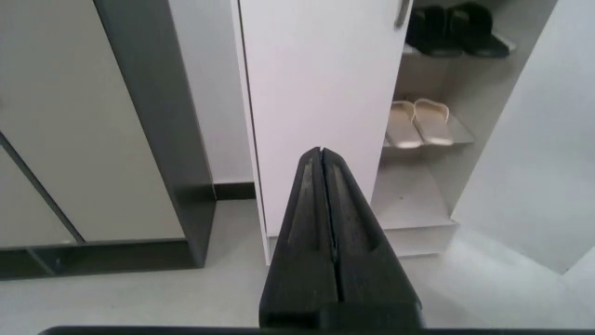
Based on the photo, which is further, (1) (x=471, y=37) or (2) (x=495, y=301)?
(2) (x=495, y=301)

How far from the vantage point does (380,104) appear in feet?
1.560

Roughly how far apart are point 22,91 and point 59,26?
0.121m

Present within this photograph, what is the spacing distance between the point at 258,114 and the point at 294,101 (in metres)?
0.059

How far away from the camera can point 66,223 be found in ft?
1.950

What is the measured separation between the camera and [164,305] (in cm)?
66.6

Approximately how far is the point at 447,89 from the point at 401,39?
0.355 m

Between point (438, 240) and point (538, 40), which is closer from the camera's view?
point (538, 40)

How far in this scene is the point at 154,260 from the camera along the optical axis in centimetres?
70.4

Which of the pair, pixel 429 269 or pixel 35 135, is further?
pixel 429 269

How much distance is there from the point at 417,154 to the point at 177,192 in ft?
2.031

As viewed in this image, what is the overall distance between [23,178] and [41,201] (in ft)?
0.185

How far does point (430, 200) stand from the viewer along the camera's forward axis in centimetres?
72.2

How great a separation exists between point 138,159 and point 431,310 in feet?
2.175

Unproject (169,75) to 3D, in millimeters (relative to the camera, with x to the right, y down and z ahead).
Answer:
(-236, -180, 570)

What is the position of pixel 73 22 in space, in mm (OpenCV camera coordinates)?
(-272, -183, 371)

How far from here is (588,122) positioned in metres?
0.456

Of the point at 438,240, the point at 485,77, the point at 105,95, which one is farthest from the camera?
the point at 438,240

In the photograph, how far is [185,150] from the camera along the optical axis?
64.7 centimetres

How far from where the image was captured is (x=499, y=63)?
521mm

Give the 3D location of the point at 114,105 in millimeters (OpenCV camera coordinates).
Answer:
(-265, -97, 445)

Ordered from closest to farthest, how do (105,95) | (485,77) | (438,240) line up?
(105,95), (485,77), (438,240)

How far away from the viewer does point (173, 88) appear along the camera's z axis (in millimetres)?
590
